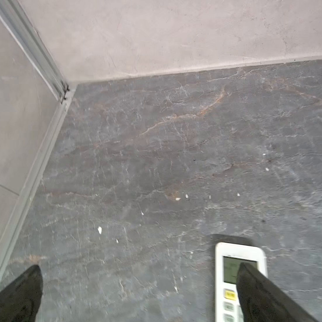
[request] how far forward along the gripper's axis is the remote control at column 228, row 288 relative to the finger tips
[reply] Looks like 86mm.
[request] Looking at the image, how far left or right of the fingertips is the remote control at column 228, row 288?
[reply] Should be 108mm to the right.
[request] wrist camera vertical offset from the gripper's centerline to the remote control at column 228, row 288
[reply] Target offset 140mm down.
